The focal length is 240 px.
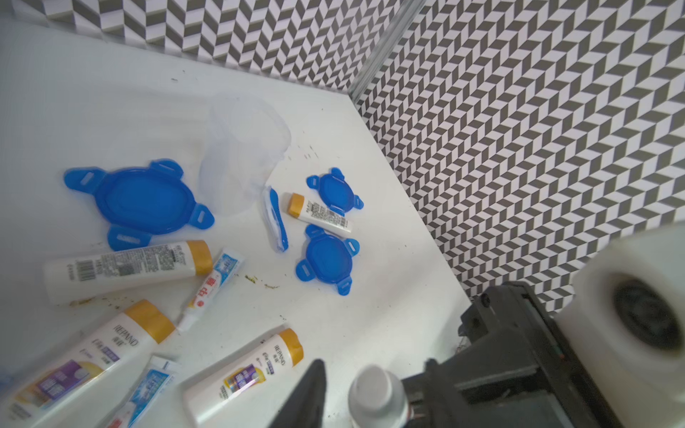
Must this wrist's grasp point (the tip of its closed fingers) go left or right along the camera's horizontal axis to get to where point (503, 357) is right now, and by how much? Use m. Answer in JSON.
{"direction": "right", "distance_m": 0.063}

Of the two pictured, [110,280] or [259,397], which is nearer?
[110,280]

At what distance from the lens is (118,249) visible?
0.836ft

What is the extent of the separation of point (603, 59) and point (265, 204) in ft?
2.172

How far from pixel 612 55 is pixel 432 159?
37.8 cm

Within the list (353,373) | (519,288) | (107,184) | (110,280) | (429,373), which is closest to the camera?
(429,373)

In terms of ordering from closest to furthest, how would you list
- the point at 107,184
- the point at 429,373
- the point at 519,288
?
the point at 429,373, the point at 519,288, the point at 107,184

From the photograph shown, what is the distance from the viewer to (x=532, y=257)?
1.970 feet

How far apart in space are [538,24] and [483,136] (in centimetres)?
21.6

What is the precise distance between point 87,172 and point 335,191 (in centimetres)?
34.6

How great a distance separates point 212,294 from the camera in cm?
28.2

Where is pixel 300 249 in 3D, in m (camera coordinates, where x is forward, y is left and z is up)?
(0.400, 0.105, -0.033)

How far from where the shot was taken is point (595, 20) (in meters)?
0.443

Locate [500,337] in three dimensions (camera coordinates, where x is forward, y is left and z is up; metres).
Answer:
(0.114, -0.065, -0.048)

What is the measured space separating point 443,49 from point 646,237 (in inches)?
27.82

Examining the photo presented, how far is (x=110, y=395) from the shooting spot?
0.210m

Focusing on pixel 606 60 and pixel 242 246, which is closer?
pixel 242 246

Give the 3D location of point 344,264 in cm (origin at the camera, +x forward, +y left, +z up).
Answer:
(42.9, 3.4, -5.9)

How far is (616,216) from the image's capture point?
0.490 m

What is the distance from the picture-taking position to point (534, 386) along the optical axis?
108mm

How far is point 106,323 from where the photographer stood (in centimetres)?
22.6

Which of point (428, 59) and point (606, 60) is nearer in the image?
point (606, 60)

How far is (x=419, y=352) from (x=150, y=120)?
0.561 m

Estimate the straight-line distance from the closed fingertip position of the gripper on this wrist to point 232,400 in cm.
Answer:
24.1

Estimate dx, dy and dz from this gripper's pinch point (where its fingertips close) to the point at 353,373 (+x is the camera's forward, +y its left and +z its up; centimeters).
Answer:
(26.4, 1.6, -15.2)

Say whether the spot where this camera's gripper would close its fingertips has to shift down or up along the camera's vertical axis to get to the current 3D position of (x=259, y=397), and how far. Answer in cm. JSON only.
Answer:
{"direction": "down", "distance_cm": 13.1}

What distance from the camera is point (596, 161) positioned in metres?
0.490
